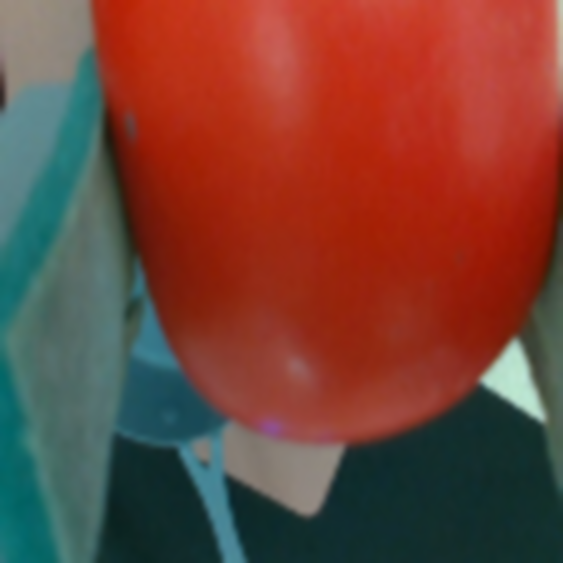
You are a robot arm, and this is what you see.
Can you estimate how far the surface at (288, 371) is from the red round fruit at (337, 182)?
about 20 millimetres

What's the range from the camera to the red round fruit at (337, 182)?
about 66 millimetres

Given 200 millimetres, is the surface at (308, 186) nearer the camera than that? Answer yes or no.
yes

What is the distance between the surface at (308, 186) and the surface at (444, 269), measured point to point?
about 18 millimetres

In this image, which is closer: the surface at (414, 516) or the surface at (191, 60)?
the surface at (191, 60)

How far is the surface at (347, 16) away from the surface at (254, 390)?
about 37 millimetres

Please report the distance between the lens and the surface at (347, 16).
about 61 millimetres

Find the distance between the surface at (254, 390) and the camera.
about 78 millimetres

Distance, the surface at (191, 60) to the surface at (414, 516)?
about 358 millimetres

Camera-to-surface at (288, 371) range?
about 76 millimetres

